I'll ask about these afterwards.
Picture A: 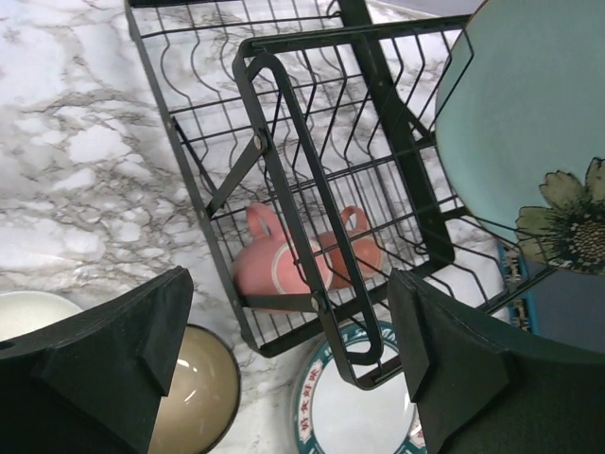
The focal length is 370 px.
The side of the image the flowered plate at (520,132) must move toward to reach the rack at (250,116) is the left.
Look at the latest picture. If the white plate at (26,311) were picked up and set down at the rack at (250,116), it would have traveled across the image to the right.
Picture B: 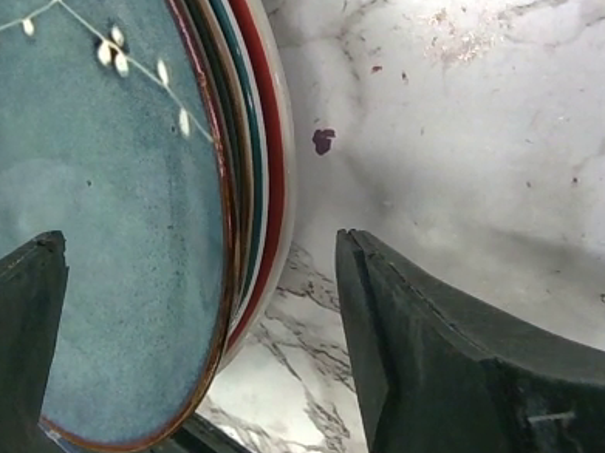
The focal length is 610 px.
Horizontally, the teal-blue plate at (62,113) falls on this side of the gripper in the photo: left
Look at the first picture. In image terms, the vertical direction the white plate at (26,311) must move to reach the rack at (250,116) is up.
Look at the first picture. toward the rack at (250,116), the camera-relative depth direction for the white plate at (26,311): closer
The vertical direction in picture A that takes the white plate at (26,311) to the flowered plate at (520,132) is up.
